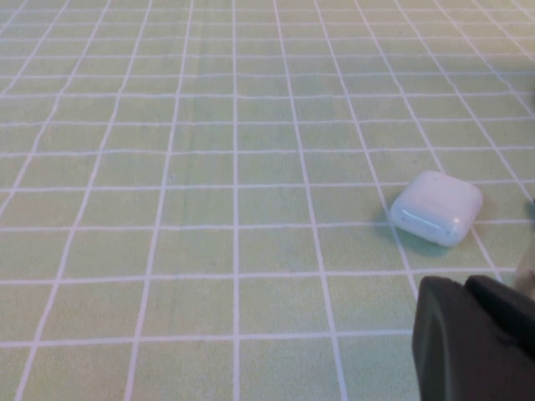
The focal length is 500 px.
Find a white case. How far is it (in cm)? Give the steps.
Position in the image: (436, 208)
Edge pixels: (402, 191), (472, 222)
Apparent size = √((472 − 402)² + (222 − 191)²) = 77 px
Real size ≈ 4.3 cm
Distance = focal length × real size / apparent size = 500 × 4.3 / 77 = 27.9 cm
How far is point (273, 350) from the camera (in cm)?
24.4
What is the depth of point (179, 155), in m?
0.363
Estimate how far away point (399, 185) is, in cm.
34.0
